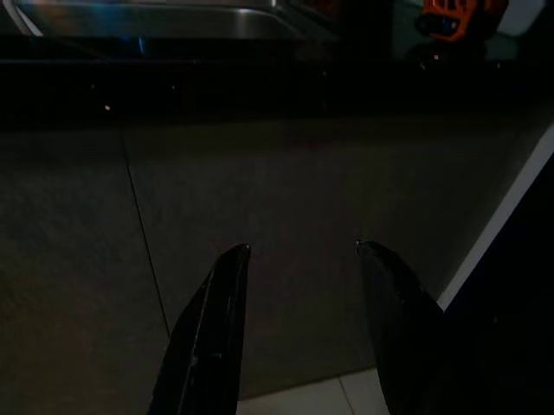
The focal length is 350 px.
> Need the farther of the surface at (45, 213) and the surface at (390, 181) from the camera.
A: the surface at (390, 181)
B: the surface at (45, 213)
A
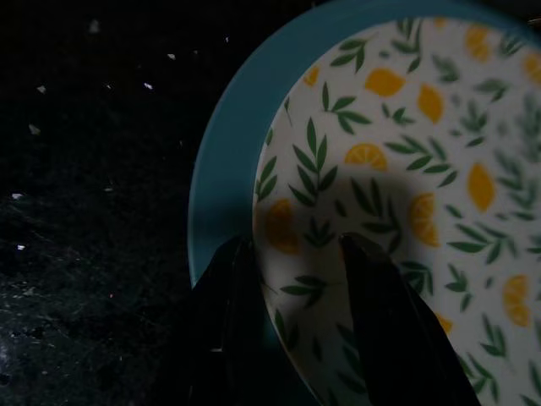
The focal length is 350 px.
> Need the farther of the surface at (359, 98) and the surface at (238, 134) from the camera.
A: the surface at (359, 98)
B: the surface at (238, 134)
A
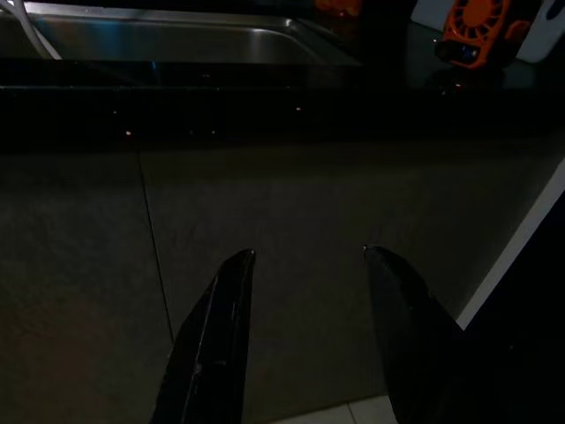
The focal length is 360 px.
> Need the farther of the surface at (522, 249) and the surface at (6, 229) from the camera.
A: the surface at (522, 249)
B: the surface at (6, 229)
A
